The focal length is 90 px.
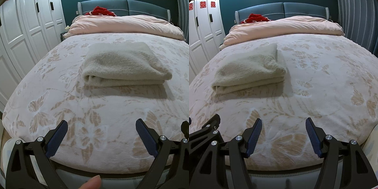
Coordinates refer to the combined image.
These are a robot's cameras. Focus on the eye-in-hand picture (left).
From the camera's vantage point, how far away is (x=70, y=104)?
21.8 centimetres

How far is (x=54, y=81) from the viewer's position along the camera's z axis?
295 mm

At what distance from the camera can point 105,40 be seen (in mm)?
540

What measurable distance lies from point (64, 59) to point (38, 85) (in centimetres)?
18.8

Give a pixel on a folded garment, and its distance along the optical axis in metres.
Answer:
(123,68), 0.212 metres

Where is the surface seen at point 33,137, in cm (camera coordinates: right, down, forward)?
(-15.7, 10.8, 17.0)

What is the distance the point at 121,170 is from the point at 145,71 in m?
0.229

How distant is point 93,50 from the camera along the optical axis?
26.3 cm

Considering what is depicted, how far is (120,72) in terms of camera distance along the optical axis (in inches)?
8.30

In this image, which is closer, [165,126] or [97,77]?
[165,126]

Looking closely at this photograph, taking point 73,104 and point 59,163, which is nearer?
point 59,163

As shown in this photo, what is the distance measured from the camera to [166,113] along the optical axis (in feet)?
0.516

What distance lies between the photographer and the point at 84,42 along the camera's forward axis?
0.557 m

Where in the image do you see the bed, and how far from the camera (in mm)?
[87, 101], 218 mm

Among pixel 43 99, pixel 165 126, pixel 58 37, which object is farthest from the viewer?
pixel 58 37

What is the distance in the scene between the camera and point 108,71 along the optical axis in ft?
0.714

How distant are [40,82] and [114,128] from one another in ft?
1.036

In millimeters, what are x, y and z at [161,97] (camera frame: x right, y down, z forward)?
(179, 7, 191)

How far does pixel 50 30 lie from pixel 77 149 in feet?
5.845
